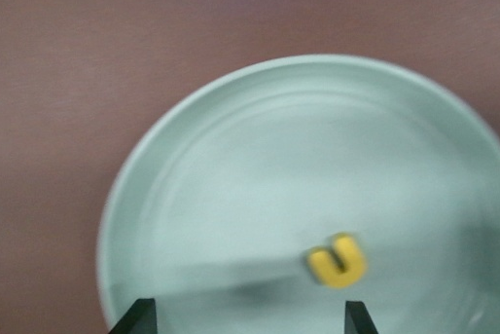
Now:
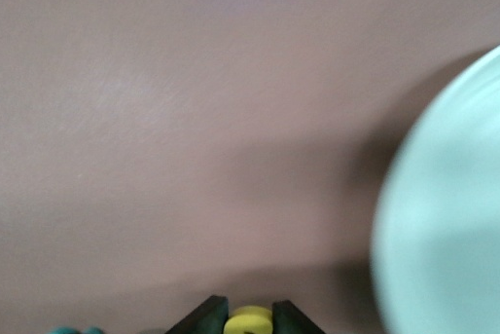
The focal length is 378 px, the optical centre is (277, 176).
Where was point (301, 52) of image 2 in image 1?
[50, 83]
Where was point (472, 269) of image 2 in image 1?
[222, 293]
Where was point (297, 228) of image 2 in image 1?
[62, 249]
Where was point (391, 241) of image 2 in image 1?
[119, 270]
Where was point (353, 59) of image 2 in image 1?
[101, 92]
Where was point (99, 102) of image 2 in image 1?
out of view
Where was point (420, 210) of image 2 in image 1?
[162, 239]
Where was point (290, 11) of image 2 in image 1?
[36, 43]
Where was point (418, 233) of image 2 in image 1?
[162, 260]
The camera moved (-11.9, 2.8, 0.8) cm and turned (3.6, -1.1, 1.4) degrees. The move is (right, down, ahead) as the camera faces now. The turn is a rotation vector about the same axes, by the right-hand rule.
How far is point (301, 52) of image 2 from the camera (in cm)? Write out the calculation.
In image 1: (50, 83)
Lens distortion: small
Corrected for the turn = (50, 83) rotated by (-3.6, 1.1, -1.4) degrees = (61, 114)
Disparity in x = 61 - 301 = -240 px
Pixels from centre = 61 - 277 = -216 px
Depth = (focal length · move right - pixels from centre · move ahead) / disparity = (378 · (-11.9) - (-216) · 0.8) / (-240) = (-4498.2 - (-172.8)) / (-240) = -4325.4 / (-240) = 18.0 cm
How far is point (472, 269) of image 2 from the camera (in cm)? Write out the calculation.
In image 1: (222, 293)
Lens distortion: small
Corrected for the turn = (222, 293) rotated by (-3.6, 1.1, -1.4) degrees = (231, 320)
Disparity in x = 231 - 472 = -241 px
Pixels from centre = 231 - 277 = -46 px
Depth = (focal length · move right - pixels from centre · move ahead) / disparity = (378 · (-11.9) - (-46) · 0.8) / (-241) = (-4498.2 - (-36.8)) / (-241) = -4461.4 / (-241) = 18.5 cm
